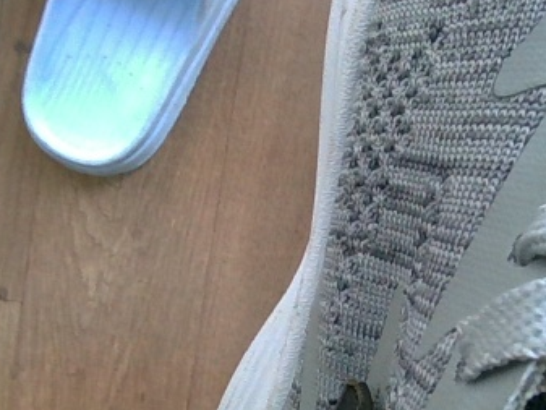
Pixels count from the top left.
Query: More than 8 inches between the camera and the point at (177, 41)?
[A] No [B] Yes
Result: [B] Yes
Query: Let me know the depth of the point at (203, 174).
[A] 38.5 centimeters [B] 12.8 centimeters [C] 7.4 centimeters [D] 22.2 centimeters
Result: [A] 38.5 centimeters
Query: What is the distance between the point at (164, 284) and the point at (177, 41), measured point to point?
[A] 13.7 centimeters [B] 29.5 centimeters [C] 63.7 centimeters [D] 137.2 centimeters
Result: [A] 13.7 centimeters
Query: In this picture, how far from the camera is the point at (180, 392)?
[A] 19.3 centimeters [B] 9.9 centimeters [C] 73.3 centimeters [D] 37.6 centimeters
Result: [D] 37.6 centimeters
